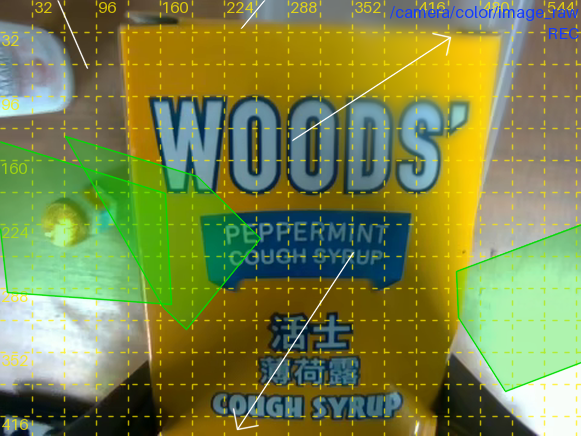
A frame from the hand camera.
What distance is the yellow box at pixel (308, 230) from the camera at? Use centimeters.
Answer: Seen from the camera, the yellow box at pixel (308, 230) lies at a depth of 6.1cm.
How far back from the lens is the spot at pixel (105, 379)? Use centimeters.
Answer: The estimated depth of the spot at pixel (105, 379) from the camera is 43.1cm.
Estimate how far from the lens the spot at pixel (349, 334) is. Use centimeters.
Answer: The camera is separated from the spot at pixel (349, 334) by 6.5cm.
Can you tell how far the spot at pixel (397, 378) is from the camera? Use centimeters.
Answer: The depth of the spot at pixel (397, 378) is 6.7cm.
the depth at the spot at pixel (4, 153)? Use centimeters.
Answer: The spot at pixel (4, 153) is at a depth of 35.8cm.
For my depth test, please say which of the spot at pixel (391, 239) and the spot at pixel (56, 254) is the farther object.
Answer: Ranking the spot at pixel (391, 239) and the spot at pixel (56, 254) by depth, the farther comes out as the spot at pixel (56, 254).
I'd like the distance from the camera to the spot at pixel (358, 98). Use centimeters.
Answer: The depth at the spot at pixel (358, 98) is 5.6cm.
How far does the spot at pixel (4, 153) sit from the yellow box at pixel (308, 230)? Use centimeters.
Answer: The distance of the yellow box at pixel (308, 230) from the spot at pixel (4, 153) is about 40.8cm.
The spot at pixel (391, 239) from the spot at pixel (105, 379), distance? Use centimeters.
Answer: In the real scene, the spot at pixel (391, 239) and the spot at pixel (105, 379) are separated by 46.6cm, point to point.
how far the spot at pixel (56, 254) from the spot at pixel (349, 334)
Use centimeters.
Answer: A straight line from the spot at pixel (56, 254) to the spot at pixel (349, 334) would be 40.5cm long.
